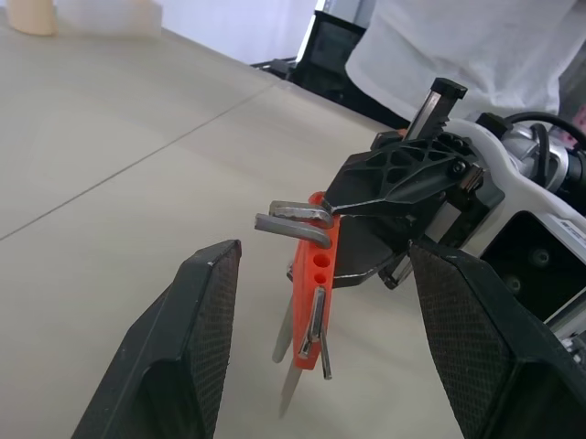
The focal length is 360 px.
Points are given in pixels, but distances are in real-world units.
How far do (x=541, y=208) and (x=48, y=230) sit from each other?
0.301m

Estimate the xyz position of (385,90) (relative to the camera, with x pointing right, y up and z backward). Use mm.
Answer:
(178, 258, -708)

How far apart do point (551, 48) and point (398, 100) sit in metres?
0.248

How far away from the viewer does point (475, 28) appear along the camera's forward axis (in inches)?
23.09

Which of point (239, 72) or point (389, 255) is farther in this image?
point (239, 72)

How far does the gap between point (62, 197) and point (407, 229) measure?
278mm

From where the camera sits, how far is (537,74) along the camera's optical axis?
591 mm

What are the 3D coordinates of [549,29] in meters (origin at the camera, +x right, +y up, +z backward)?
(0.399, 0.300, -0.557)

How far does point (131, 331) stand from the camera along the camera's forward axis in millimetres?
64

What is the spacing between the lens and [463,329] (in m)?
0.071

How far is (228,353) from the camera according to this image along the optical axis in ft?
0.273

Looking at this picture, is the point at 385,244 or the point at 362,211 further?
the point at 385,244

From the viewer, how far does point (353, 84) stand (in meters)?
0.759

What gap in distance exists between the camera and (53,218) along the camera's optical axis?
0.271 m

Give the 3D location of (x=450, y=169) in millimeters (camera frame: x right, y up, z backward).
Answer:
(57, 19, -131)

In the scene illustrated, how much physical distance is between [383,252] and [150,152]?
0.313 m

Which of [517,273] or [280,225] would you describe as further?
[517,273]

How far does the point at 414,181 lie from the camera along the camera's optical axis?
12.4 cm

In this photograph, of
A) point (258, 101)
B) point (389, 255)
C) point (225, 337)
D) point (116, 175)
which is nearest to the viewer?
point (225, 337)

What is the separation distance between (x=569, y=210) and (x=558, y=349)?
0.295 ft

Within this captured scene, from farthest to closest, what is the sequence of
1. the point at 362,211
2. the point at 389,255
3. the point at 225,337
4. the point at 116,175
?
1. the point at 116,175
2. the point at 389,255
3. the point at 362,211
4. the point at 225,337

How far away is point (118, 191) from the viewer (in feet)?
1.040
